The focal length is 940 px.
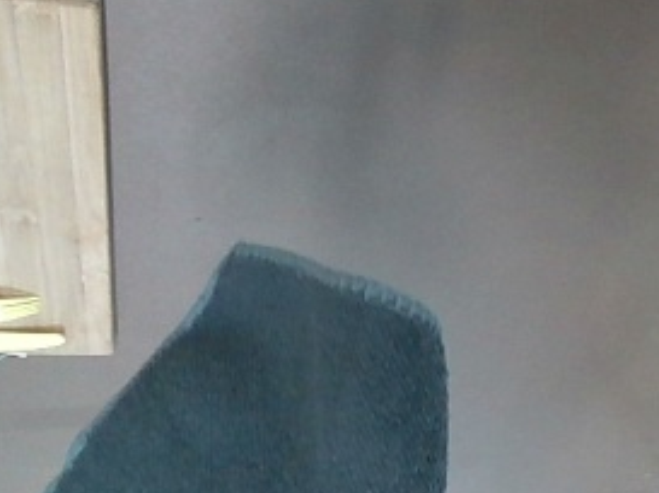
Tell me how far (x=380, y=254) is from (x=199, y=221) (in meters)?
0.133

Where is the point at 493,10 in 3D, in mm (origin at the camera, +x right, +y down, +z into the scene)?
(95, -137, 531)

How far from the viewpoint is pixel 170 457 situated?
0.264m

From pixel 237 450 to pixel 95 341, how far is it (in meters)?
0.512

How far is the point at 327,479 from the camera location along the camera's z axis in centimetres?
25.5

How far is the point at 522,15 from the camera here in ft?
1.751

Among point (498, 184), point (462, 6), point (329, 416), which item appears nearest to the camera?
point (329, 416)

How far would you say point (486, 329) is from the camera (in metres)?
0.787

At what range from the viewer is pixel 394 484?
255 millimetres

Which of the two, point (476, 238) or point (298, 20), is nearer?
point (298, 20)

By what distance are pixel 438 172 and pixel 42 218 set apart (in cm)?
25.8

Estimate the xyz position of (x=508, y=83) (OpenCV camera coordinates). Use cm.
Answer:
(11.2, -10.2, 57.4)

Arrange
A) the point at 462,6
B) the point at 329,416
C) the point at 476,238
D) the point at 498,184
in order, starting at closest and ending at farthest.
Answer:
the point at 329,416 < the point at 462,6 < the point at 498,184 < the point at 476,238

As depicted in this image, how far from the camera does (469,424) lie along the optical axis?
91.5 centimetres

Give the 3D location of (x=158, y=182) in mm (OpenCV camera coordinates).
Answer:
(-108, -42, 634)

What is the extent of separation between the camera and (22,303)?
71.1 cm

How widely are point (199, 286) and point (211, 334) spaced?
432mm

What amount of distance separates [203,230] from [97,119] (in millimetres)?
127

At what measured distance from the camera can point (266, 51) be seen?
554 millimetres

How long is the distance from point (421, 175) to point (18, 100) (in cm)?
25.0

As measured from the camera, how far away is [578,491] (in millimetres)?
1058

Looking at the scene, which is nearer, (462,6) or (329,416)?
(329,416)
